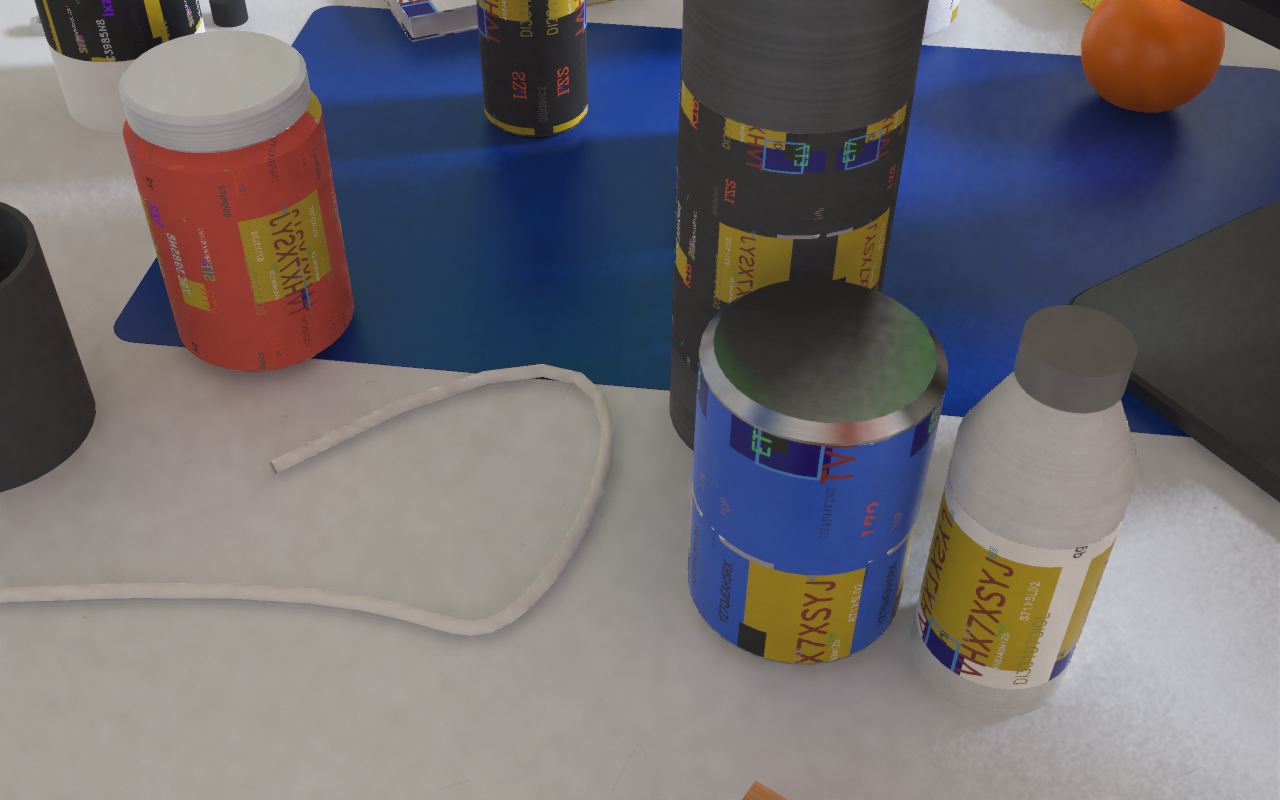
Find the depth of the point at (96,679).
Roughly 0.45m
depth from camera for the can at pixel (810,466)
Roughly 0.39m
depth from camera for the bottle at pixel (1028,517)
Roughly 0.38m
